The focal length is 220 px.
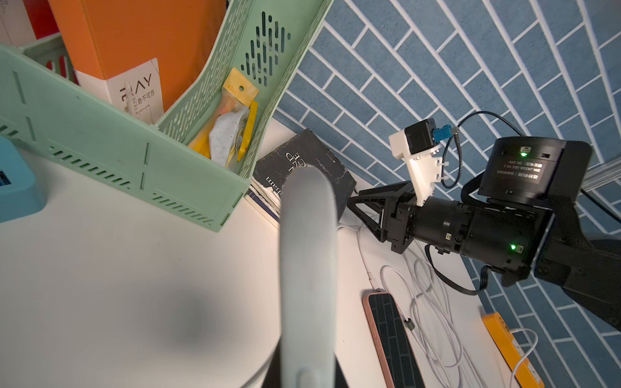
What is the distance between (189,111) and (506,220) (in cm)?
33.6

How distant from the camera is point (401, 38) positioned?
361 millimetres

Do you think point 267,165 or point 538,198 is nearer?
point 538,198

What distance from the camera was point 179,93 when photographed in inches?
9.51

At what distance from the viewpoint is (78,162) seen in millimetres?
191

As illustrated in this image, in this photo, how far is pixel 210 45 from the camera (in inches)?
11.03

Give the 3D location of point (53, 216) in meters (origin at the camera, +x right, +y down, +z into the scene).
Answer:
(-0.203, 0.006, 0.176)

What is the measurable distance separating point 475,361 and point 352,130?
1.709ft

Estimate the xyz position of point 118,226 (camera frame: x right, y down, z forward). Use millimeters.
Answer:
(-169, 15, 199)

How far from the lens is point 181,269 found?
0.211m

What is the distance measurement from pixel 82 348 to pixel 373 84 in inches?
19.67

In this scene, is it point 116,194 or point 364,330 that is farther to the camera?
point 364,330

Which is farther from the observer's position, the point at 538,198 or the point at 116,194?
the point at 116,194

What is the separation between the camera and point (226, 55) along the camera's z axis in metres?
0.298

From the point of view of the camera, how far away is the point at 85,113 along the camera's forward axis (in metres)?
0.158

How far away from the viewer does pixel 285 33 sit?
32.0 centimetres

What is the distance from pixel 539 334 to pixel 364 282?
1.832 ft
